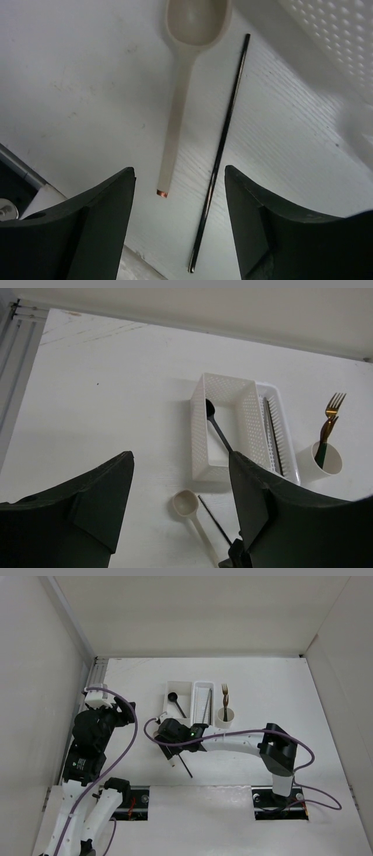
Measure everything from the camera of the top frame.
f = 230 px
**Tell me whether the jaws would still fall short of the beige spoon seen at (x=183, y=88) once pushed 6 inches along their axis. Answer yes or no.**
No.

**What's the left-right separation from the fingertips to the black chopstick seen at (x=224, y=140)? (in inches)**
Something like 1.5 inches to the right.

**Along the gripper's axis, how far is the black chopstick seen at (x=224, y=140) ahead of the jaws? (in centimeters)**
It's 4.7 centimeters.

